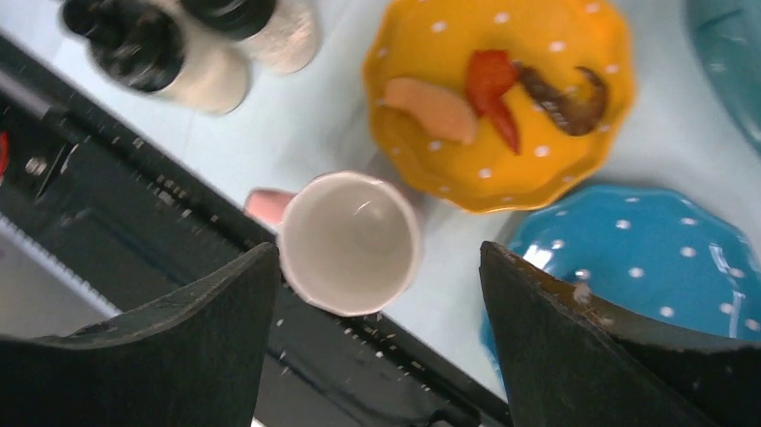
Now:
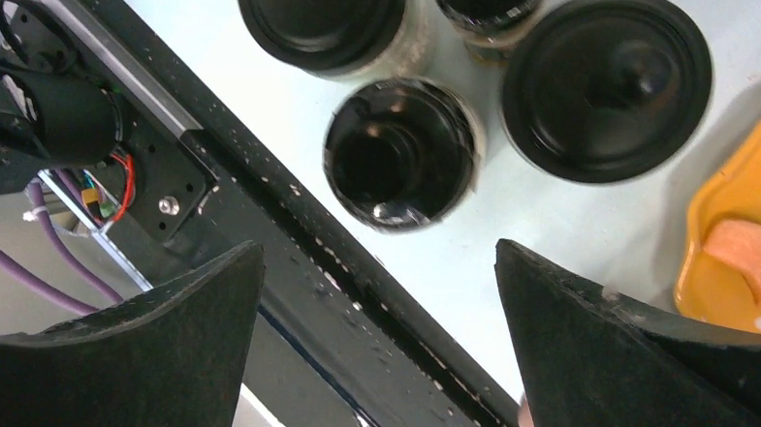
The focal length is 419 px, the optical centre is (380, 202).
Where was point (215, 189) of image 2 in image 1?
[74, 148]
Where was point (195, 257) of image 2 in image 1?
[61, 205]
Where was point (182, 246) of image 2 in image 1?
[51, 199]
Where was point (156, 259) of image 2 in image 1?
[31, 215]
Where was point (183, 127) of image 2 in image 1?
[45, 111]
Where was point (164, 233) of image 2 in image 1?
[34, 191]
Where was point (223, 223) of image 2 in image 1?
[85, 176]
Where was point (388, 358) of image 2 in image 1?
[215, 253]
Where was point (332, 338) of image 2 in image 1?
[173, 248]
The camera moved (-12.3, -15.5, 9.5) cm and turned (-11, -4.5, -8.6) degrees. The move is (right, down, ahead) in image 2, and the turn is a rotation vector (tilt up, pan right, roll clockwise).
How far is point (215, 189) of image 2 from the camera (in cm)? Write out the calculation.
In image 1: (74, 148)
Lens distortion: small
With the camera's turn undone = (74, 148) rotated by (11, 4.5, 8.6) degrees = (124, 25)
Disparity in y = 25 - 189 = -164 px
Pixels from centre = 25 - 202 = -177 px
Depth = (focal length * move down - pixels from centre * move ahead) / disparity = (419 * (-15.5) - (-177) * 9.5) / (-164) = (-6494.5 - (-1681.5)) / (-164) = -4813 / (-164) = 29.3 cm
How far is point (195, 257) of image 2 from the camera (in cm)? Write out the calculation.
In image 1: (61, 205)
Lens distortion: small
With the camera's turn undone = (61, 205) rotated by (11, 4.5, 8.6) degrees = (111, 81)
Disparity in y = 81 - 257 = -176 px
Pixels from centre = 81 - 202 = -121 px
Depth = (focal length * move down - pixels from centre * move ahead) / disparity = (419 * (-15.5) - (-121) * 9.5) / (-176) = (-6494.5 - (-1149.5)) / (-176) = -5345 / (-176) = 30.4 cm
